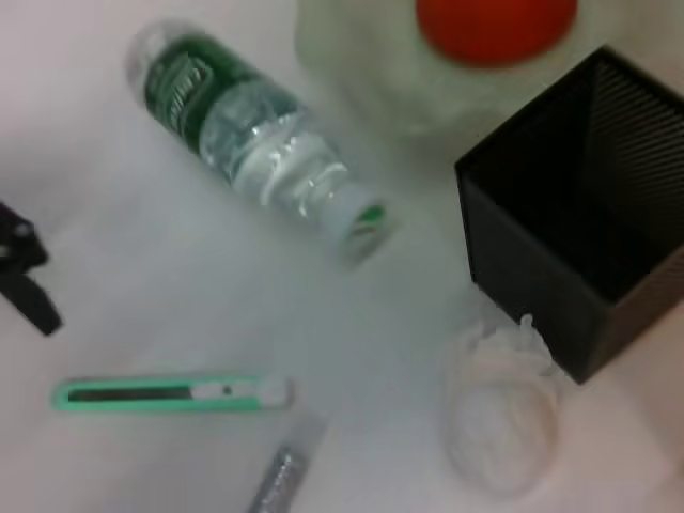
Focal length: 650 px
Not the pixel distance, the real one: how far is point (89,444) from the bottle at (251,150)? Answer in inches. Best guess: 6.6 in.
Measure how far point (295,264) and point (527,393) are from each other. Answer in inches. approx 5.3 in
Point (105,32) and the bottle at (251,150): which one is nearer to the camera? Going with the bottle at (251,150).
What's the depth to point (89,444)? Answer in inches. Depth: 12.9 in.
Find the depth of point (379,190). Answer in inches. 14.0 in from the camera.
Depth to point (103,79), please. Answer in inches. Somewhere near 17.7 in.
What is the direct line distance between point (105,32) and point (667,447)? Answer in inches. Just about 17.3 in.
What distance is point (527,393) from the camera at? Answer in inches. About 11.5 in.
